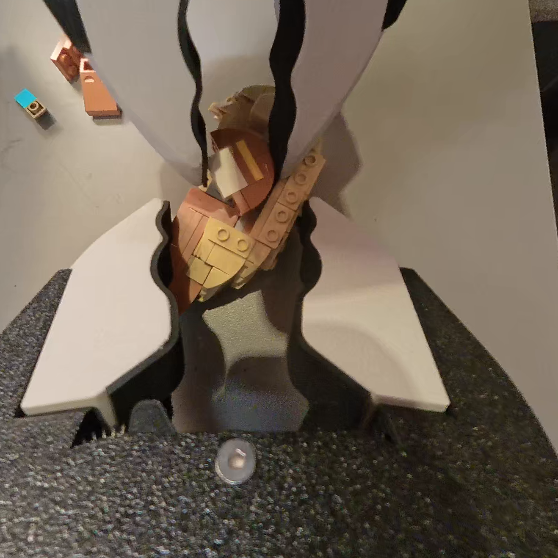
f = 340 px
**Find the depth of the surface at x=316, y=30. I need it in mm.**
76 mm

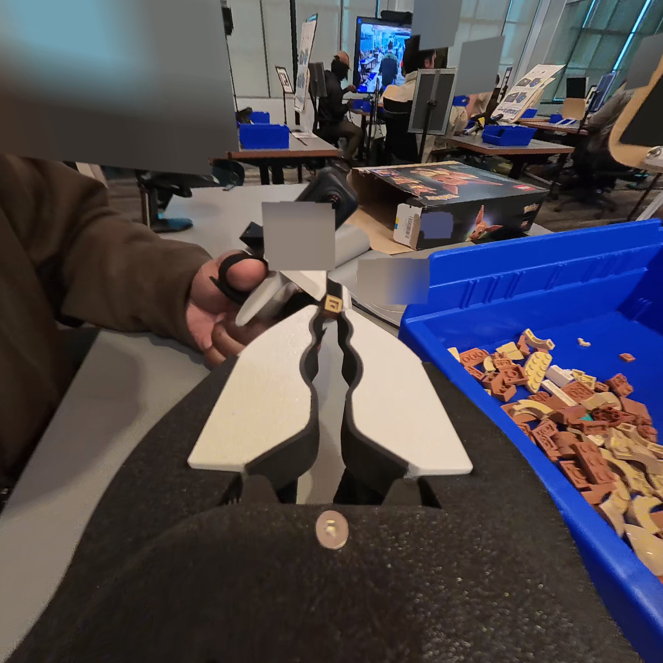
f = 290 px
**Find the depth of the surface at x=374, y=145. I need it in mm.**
3735 mm

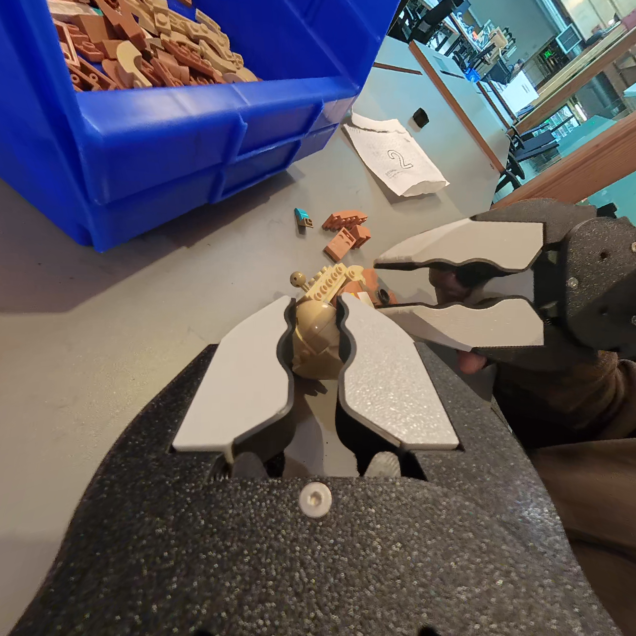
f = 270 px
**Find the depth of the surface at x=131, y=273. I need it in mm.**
135 mm

